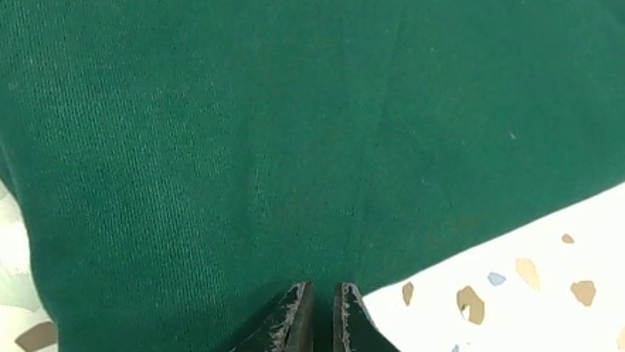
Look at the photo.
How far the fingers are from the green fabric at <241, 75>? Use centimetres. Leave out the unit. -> 7.0
